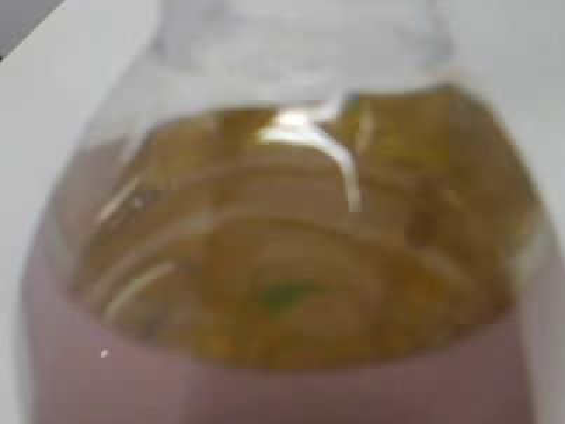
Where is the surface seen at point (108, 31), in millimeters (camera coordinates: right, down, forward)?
(-114, -118, 456)

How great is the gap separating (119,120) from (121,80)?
4.0 cm

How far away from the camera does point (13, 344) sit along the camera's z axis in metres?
0.301

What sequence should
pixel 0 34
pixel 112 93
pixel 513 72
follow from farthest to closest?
pixel 0 34 → pixel 112 93 → pixel 513 72

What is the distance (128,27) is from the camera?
44.9 cm

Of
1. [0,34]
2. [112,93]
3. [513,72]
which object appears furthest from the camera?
[0,34]

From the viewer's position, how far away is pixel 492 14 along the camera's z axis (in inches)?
13.92

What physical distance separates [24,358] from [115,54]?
0.215 m

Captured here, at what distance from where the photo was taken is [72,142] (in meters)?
0.387

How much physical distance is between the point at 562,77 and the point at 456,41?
0.202ft

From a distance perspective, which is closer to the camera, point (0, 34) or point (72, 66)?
point (72, 66)

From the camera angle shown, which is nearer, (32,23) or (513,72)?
(513,72)

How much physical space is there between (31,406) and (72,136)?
6.63 inches

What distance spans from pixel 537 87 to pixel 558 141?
35mm

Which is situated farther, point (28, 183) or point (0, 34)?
point (0, 34)

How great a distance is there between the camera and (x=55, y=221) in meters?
0.340

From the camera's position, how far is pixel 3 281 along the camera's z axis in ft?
1.077

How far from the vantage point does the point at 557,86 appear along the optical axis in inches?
12.15

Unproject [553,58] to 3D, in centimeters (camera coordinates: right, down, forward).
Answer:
(12.3, -7.0, 32.1)

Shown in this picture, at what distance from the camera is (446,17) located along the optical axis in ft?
1.208

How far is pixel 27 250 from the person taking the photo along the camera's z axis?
33.8cm

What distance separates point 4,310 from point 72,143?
0.362 feet

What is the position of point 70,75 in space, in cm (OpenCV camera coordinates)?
(-13.3, -8.6, 43.5)
